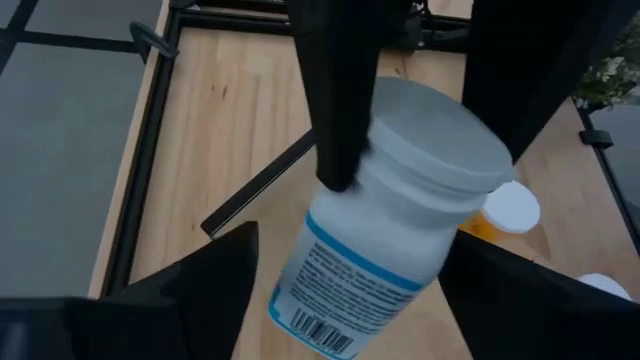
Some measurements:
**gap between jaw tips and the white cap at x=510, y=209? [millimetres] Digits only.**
183

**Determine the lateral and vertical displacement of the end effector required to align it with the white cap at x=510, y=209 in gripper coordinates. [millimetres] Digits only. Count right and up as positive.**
129, -44

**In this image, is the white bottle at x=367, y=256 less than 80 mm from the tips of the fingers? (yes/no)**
Yes

